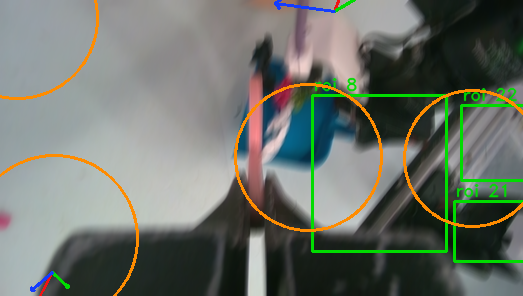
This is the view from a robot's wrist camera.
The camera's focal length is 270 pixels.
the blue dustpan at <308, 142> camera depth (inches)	13.4
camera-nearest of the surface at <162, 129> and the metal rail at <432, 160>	surface at <162, 129>
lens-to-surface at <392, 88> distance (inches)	8.5
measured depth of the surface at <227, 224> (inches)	3.2
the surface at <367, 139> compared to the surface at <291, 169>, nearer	surface at <367, 139>
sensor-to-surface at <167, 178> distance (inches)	13.0
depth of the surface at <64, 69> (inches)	11.9
